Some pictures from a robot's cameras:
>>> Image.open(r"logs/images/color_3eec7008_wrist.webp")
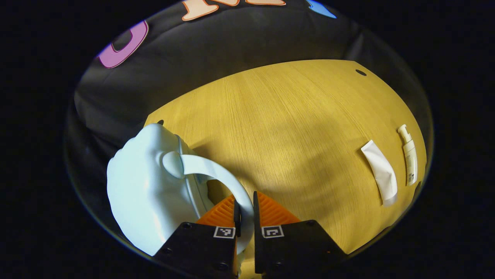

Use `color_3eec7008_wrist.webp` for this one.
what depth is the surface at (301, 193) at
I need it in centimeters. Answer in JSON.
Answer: {"result_cm": 17.6}
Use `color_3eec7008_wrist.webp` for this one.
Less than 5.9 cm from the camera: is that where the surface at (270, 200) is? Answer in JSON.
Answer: {"result": false}
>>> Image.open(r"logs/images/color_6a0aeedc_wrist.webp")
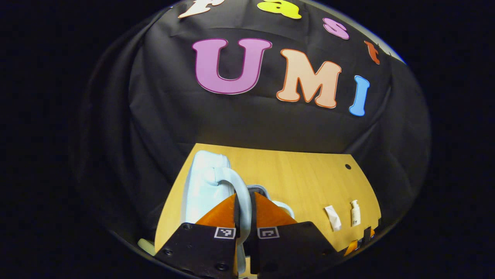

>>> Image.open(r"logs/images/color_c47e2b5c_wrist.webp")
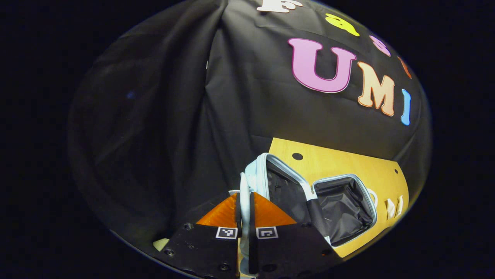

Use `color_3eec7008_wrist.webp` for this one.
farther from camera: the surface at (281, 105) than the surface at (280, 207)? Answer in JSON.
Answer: {"result": true}
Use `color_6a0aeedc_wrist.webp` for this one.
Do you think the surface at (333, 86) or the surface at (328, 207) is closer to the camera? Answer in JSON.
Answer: {"result": "surface at (328, 207)"}
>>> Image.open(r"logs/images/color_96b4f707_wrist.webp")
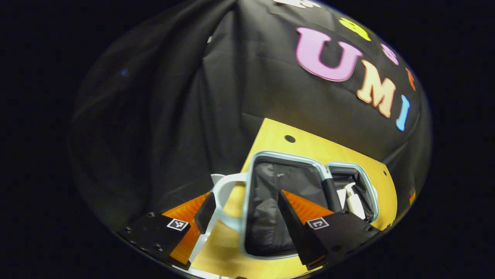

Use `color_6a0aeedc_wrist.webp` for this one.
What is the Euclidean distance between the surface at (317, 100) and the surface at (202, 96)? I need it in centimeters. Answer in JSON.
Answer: {"result_cm": 55.4}
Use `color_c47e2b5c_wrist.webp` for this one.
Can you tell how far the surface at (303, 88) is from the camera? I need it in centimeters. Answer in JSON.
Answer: {"result_cm": 49.0}
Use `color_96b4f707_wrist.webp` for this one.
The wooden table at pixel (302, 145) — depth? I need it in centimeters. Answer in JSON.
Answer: {"result_cm": 53.4}
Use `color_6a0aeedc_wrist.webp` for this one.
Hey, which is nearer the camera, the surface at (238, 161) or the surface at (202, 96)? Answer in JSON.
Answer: {"result": "surface at (202, 96)"}
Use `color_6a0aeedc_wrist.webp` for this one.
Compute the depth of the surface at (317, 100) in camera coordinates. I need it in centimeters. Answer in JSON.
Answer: {"result_cm": 50.1}
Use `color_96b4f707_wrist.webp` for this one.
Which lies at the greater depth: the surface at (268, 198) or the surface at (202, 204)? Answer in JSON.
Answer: {"result": "surface at (268, 198)"}
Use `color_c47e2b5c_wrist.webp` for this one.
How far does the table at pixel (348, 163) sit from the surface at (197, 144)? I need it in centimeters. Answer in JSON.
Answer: {"result_cm": 85.3}
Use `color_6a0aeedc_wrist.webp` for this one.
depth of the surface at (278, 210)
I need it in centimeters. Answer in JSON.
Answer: {"result_cm": 9.4}
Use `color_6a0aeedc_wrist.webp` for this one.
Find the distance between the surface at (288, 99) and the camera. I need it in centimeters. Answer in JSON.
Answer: {"result_cm": 50.9}
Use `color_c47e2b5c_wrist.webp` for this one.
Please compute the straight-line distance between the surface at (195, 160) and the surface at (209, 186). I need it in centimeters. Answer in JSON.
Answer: {"result_cm": 27.1}
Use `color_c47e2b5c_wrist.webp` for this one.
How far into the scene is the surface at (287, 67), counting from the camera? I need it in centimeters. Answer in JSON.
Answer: {"result_cm": 45.0}
